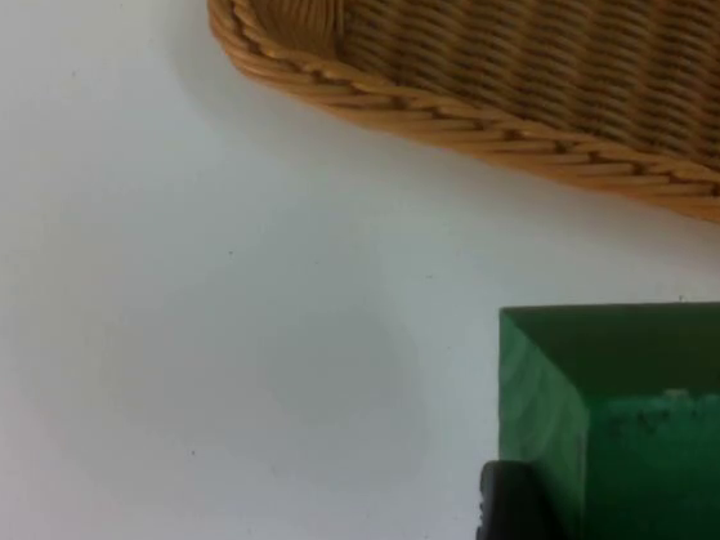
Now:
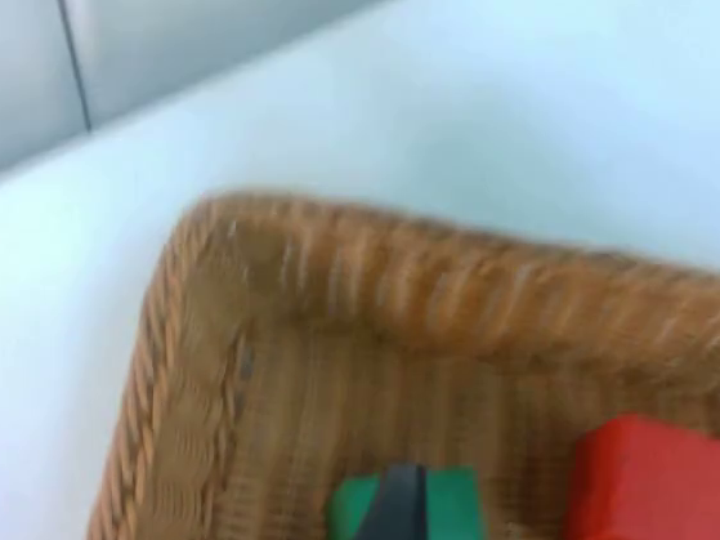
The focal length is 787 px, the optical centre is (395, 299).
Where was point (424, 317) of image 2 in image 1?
out of view
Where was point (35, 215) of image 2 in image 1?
out of view
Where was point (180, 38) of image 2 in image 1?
out of view
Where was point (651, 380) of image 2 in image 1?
out of view
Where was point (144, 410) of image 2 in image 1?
out of view
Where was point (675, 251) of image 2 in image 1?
out of view
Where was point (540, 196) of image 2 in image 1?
out of view
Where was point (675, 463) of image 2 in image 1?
out of view
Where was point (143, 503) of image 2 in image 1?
out of view
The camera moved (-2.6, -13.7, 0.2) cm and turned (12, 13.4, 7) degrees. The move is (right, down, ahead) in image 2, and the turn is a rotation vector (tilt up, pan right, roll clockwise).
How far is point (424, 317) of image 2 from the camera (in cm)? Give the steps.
Match in image 1: out of view, so can't triangulate
Depth ≈ 34.9 cm
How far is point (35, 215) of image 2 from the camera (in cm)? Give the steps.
Match in image 1: out of view, so can't triangulate
Depth ≈ 35.8 cm
